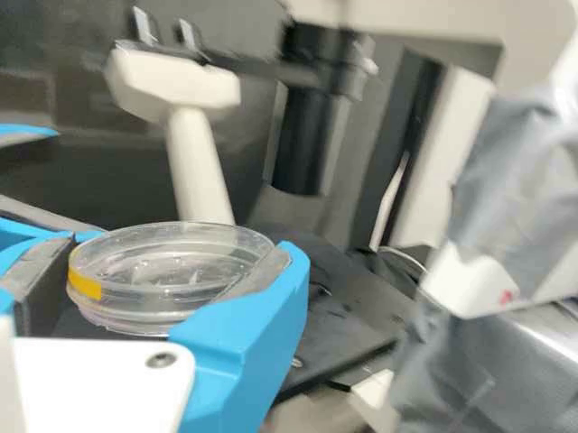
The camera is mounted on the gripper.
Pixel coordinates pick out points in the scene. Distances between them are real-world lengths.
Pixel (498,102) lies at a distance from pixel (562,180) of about 0.04 meters.
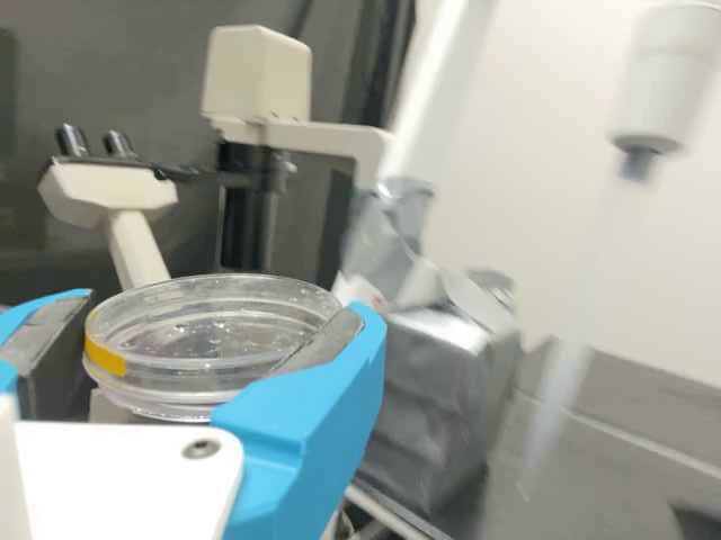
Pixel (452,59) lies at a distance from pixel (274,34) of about 0.14 meters.
